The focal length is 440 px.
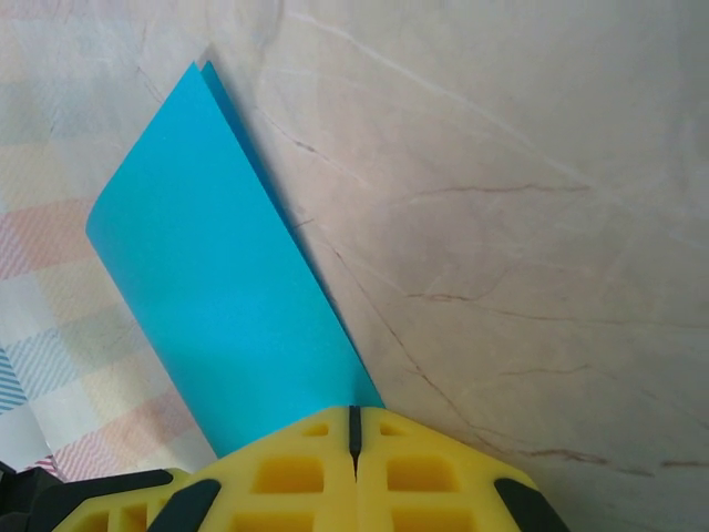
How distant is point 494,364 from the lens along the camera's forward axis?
0.221 feet

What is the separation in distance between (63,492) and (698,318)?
17.1 centimetres

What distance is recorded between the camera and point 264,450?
71 millimetres

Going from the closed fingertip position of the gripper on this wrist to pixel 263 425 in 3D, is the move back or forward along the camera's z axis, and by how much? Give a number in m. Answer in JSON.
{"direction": "forward", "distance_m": 0.033}

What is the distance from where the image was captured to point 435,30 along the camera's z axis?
0.06m

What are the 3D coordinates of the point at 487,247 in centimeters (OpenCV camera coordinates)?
(2.0, -0.3, 6.2)

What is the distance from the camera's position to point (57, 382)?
1.179ft

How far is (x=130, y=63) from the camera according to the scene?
0.361 ft

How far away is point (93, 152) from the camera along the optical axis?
14.5 cm

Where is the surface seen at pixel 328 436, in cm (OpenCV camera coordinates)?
(-0.4, 3.0, 7.6)

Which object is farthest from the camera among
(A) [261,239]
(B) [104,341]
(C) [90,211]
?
(B) [104,341]

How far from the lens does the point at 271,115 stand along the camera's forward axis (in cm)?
8.2

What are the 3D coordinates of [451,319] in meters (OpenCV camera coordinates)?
(0.016, 0.008, 0.070)

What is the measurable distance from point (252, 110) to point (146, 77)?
0.04 m

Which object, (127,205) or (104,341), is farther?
(104,341)

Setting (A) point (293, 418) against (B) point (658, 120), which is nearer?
(B) point (658, 120)

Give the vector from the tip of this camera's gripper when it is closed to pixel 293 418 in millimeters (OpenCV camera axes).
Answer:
(-16, 4, 20)

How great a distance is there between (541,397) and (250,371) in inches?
3.09

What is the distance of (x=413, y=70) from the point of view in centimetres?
6.0

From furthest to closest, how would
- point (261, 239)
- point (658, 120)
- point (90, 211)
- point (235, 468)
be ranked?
point (90, 211) > point (261, 239) > point (235, 468) > point (658, 120)

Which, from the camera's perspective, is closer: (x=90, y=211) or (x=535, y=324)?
(x=535, y=324)

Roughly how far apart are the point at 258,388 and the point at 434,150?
0.279ft

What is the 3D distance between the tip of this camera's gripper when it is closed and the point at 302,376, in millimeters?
18

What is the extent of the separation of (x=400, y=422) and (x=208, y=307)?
66 millimetres

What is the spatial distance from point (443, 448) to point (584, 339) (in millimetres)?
29

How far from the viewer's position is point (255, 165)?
9.0cm

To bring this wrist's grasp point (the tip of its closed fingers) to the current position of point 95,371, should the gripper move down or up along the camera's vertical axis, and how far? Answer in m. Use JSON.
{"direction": "down", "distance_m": 0.026}
